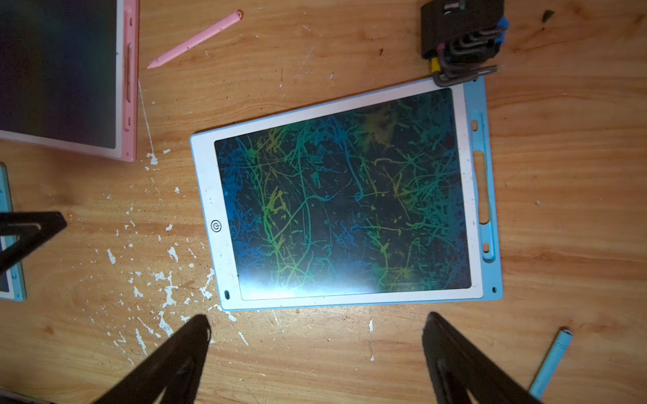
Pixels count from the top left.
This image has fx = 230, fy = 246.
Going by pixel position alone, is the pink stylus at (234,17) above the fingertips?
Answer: Yes.
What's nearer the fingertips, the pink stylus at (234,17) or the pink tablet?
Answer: The pink stylus is the nearer one.
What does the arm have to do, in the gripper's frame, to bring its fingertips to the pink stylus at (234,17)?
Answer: The gripper should go 3.4 inches left, 5.4 inches up and 8.5 inches forward.
